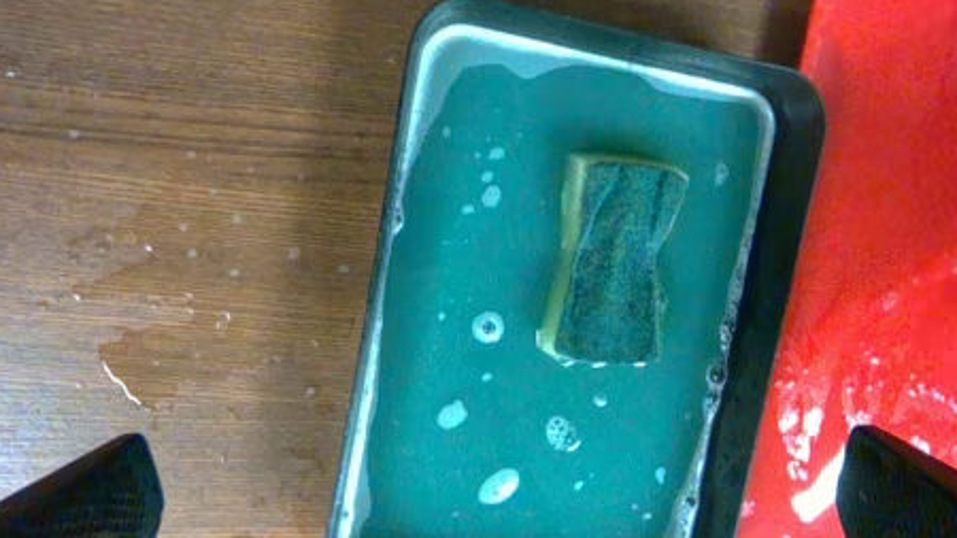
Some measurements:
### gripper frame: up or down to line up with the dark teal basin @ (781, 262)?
down

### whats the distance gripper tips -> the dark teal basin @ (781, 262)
about 0.270 m

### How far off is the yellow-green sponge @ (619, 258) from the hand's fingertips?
about 0.228 m

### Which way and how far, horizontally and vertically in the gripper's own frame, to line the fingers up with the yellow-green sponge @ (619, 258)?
right: 0.052 m, then down: 0.081 m

